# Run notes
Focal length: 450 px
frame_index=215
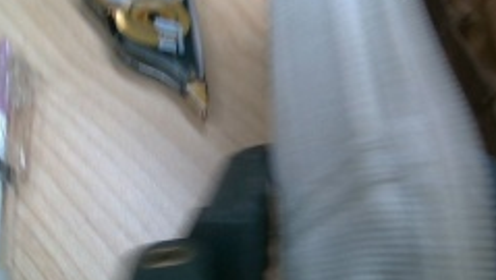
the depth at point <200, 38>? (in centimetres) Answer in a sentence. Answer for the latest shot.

It's roughly 21.0 cm from the lens.

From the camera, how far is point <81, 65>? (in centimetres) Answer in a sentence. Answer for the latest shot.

Its depth is about 20.1 cm.

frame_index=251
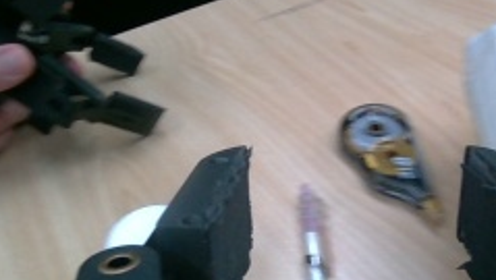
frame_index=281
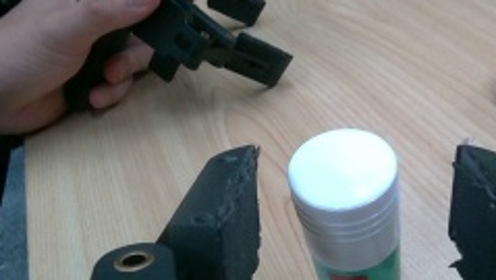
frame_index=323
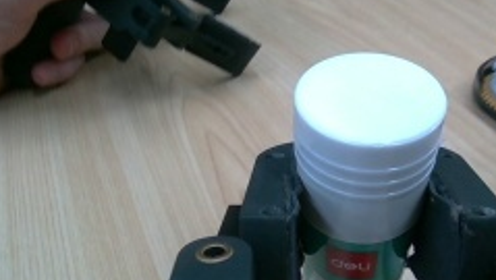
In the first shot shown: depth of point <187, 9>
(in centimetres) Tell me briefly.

About 21.7 cm from the camera.

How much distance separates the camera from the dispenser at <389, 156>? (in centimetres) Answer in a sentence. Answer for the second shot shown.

The camera is 27.2 cm from the dispenser at <389, 156>.

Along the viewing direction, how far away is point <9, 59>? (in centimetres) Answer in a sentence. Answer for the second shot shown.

I'd estimate 27.8 cm.

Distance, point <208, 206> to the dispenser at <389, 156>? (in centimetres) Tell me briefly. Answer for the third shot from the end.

Somewhere around 21.7 cm.

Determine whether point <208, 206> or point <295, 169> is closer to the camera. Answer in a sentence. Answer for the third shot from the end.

That would be point <208, 206>.

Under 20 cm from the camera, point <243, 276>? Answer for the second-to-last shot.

yes

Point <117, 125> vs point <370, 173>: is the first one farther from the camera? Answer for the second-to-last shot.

yes

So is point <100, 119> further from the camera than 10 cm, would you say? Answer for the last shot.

yes

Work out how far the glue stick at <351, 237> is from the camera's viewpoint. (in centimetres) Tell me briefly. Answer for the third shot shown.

Maybe 8.6 cm.

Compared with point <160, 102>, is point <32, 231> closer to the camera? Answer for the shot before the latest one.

yes

